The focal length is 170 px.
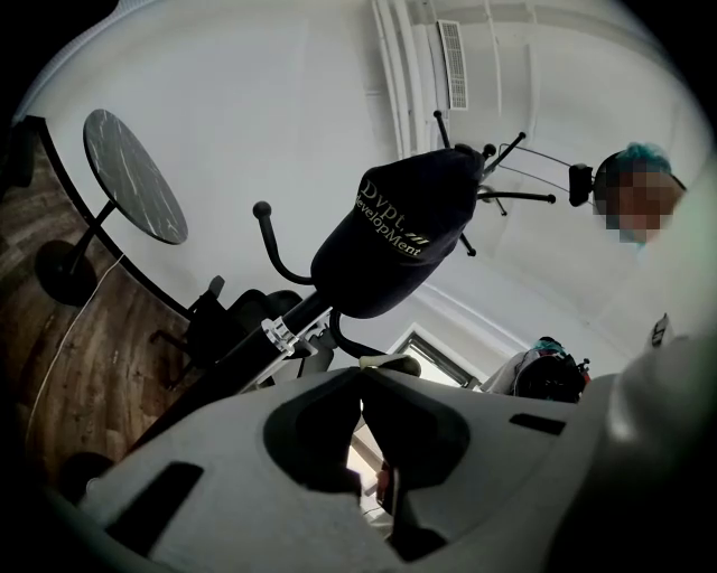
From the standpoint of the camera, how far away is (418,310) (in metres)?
2.00

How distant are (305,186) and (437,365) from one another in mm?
2341

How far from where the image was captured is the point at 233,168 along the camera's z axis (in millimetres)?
896

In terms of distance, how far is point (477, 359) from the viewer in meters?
1.53

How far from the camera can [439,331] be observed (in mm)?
1821

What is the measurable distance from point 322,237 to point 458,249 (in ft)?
6.42

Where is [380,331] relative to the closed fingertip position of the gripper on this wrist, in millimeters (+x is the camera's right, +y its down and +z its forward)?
(240, 492, 1805)

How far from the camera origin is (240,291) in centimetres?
141.0

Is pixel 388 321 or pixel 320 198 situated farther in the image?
pixel 388 321

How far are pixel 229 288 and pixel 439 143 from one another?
2679mm

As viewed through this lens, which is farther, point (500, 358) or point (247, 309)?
point (500, 358)

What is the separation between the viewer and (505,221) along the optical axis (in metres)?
1.62

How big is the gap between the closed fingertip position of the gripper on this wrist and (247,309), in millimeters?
764

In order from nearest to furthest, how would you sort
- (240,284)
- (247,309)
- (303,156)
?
1. (247,309)
2. (303,156)
3. (240,284)

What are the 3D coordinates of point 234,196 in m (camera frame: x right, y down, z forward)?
(-0.920, -0.659, 1.004)

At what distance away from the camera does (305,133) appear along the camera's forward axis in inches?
42.85

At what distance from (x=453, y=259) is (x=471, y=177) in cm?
242.6

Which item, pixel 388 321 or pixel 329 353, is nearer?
pixel 329 353

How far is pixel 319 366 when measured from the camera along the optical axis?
142.0 centimetres

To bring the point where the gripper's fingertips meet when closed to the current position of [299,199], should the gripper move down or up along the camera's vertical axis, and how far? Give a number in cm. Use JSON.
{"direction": "up", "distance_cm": 82.2}

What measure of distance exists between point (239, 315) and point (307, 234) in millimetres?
1153

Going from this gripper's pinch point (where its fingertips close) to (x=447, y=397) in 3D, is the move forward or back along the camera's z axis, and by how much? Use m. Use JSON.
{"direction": "back", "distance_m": 0.046}

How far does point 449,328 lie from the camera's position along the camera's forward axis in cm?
180.9

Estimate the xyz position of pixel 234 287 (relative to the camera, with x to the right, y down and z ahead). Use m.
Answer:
(-1.137, 0.019, 1.348)

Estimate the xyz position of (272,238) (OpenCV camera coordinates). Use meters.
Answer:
(-0.098, -0.053, 0.177)

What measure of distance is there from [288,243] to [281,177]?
1.973 ft

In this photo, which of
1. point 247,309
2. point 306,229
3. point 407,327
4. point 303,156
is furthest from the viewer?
point 407,327
